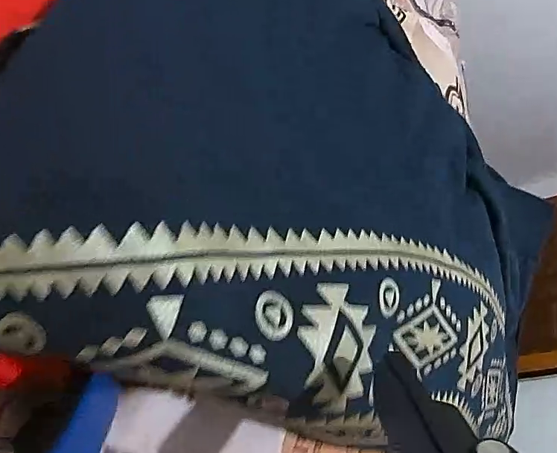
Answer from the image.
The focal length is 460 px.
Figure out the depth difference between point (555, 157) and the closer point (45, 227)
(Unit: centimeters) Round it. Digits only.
175
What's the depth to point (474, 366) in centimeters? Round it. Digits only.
20
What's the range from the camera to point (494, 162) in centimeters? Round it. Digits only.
194
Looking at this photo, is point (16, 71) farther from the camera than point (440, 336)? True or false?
False
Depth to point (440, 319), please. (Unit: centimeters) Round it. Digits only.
17
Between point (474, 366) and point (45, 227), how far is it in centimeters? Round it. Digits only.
19
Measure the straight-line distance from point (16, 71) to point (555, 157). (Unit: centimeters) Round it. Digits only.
222
